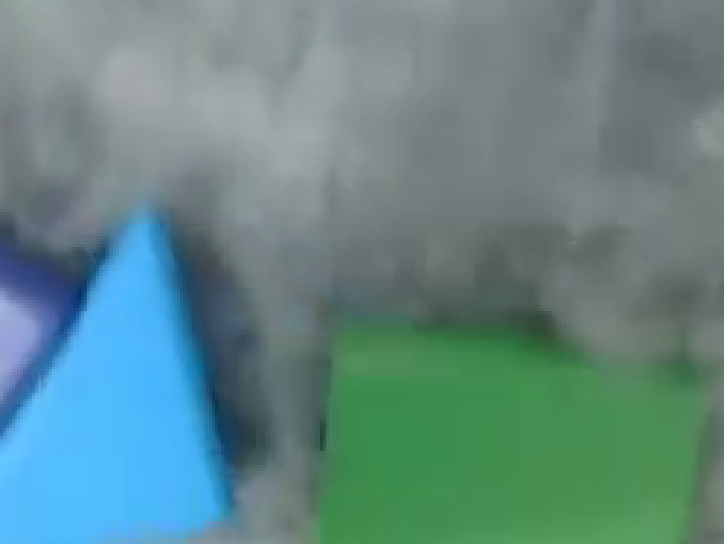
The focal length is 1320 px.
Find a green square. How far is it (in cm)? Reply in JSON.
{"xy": [510, 478], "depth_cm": 13.3}
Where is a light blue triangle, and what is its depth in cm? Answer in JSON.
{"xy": [109, 464], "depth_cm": 13.3}
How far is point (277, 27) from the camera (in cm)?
12.1
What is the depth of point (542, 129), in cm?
12.4
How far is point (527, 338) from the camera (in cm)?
13.4
